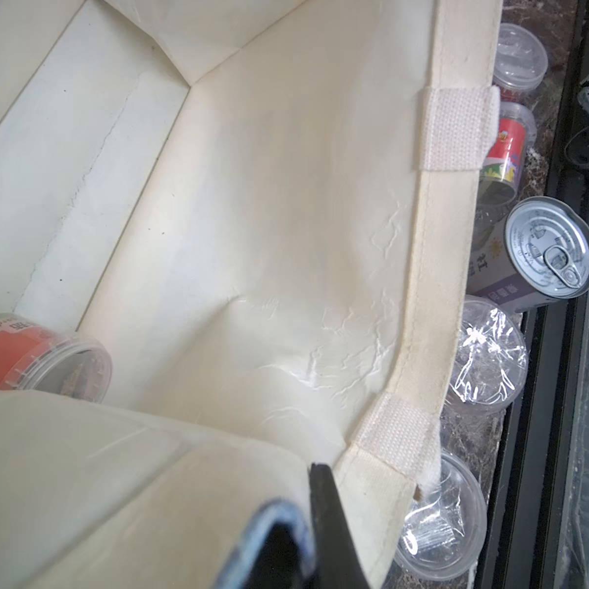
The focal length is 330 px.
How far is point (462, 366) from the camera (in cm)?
22.5
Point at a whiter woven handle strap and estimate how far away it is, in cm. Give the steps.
Pixel: (461, 111)
Edges: (422, 126), (497, 130)
Apparent span = √((497 - 422)² + (130 - 126)²) = 75 px
Real span ≈ 3.3 cm
Depth = focal length · real span / apparent span = 330 · 3.3 / 75 = 14.5 cm
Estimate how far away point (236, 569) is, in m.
0.061
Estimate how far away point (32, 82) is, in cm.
25.1
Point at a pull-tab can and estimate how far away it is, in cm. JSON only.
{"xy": [536, 264], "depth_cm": 23.7}
